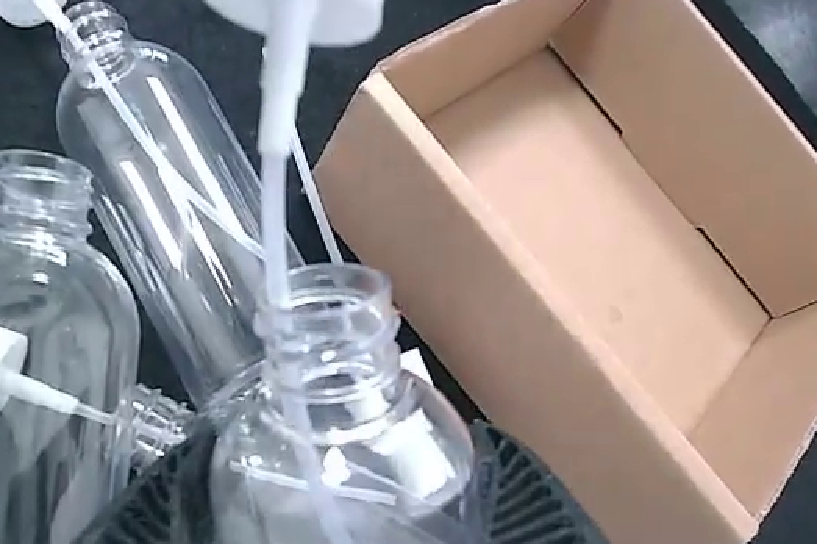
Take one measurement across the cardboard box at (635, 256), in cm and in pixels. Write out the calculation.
True span: about 15.7 cm
Edge pixels: (445, 26), (800, 457)
Apparent span = sqrt((800 - 445)^2 + (457 - 26)^2) = 558 px
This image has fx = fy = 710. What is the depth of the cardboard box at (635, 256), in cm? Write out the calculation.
Depth = focal length * true span / apparent span = 710 * 15.7 / 558 = 20.0 cm
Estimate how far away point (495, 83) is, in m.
0.278
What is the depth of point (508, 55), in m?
0.266
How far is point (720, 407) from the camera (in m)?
0.254
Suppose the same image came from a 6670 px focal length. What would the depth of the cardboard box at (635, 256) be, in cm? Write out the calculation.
Depth = focal length * true span / apparent span = 6670 * 15.7 / 558 = 187.7 cm
